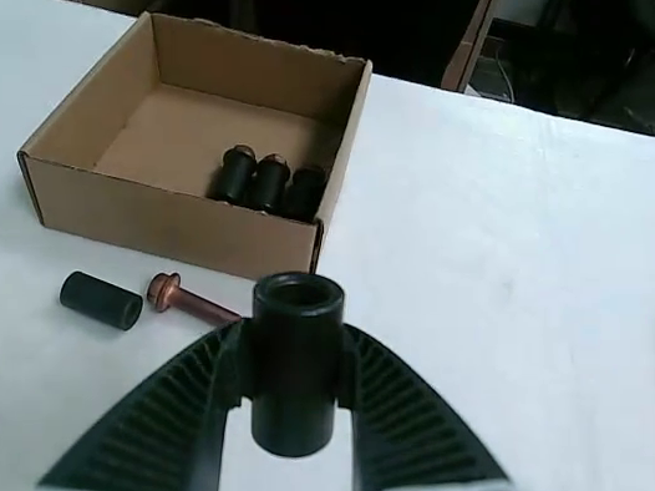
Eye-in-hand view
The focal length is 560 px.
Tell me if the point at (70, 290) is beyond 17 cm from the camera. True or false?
true
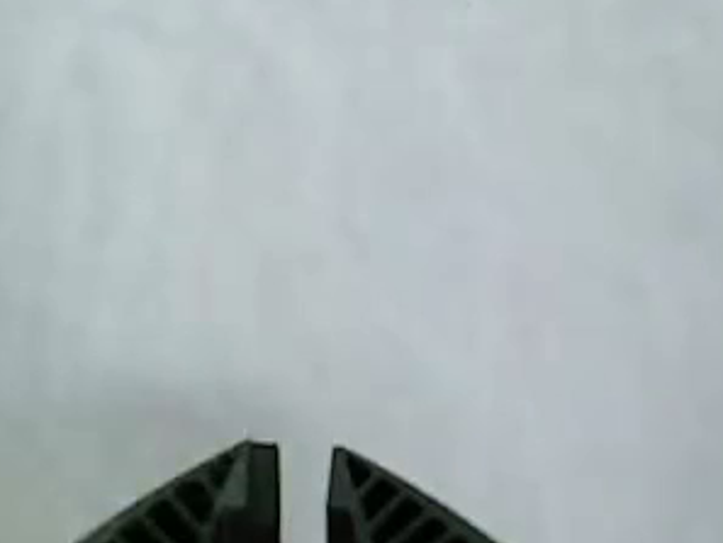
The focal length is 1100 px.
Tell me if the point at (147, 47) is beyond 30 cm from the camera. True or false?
false
